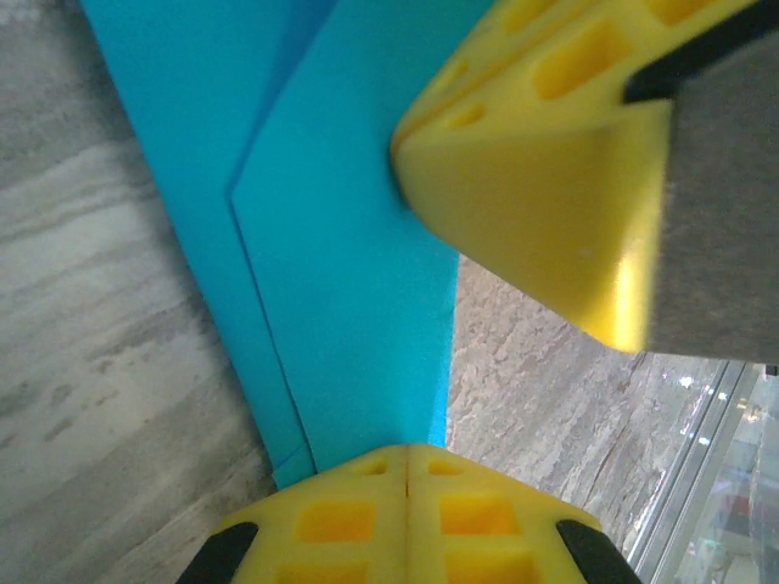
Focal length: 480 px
Query: How far is the paper plane at pixel column 341, row 268 from where the fingertips are? A rough figure will do. Tell me briefly.
Result: Looks like 2 inches.
